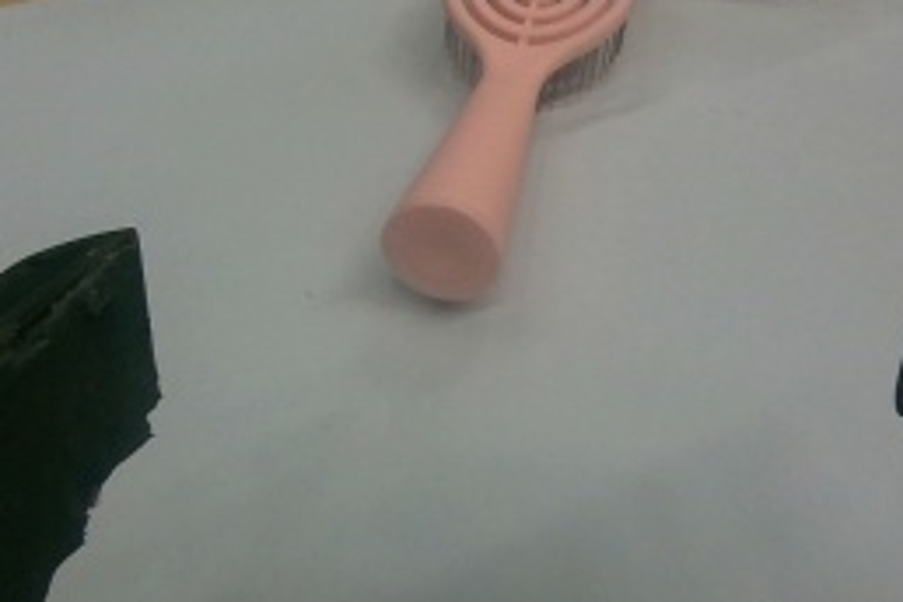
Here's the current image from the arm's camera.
[request] Guess how far the brush handle is from the lens. Reply in plain English.
[reply] I'd say 18.5 centimeters.
[request] From this photo, how wide is the brush handle? Reply in plain English.
[reply] Roughly 2.5 centimeters.
